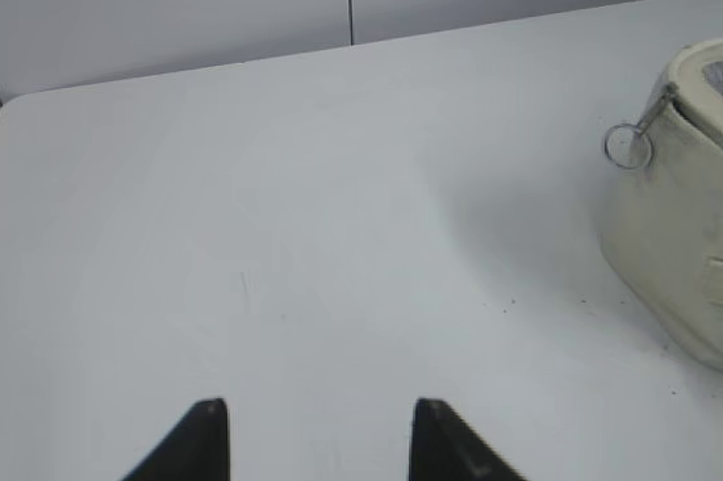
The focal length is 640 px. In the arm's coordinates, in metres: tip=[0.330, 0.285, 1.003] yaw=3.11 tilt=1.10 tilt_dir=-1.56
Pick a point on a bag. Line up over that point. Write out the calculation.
Bag: pixel (677, 229)
Spot straight below the gripper: below the image
Offset right in the image ≈ 0.195 m
Offset up in the image ≈ 0.207 m
Image right, in the arm's axes = (cos(yaw), sin(yaw)) = (cos(3.11), sin(3.11)) = (-1.000, 0.032)
Image up, in the arm's axes = (-sin(yaw), cos(yaw)) = (-0.032, -1.000)
Move = offset right × image right + offset up × image up = 0.195 × (-1.000, 0.032) + 0.207 × (-0.032, -1.000) = (-0.202, -0.201) m
Target = tip + move = (0.330, 0.285) + (-0.202, -0.201) = (0.128, 0.084) m
Length of the move = √((-0.202)² + (-0.201)²) = 0.285 m
Lined up before moving (within 0.02 m)? 0.285 ≥ 0.02, so no
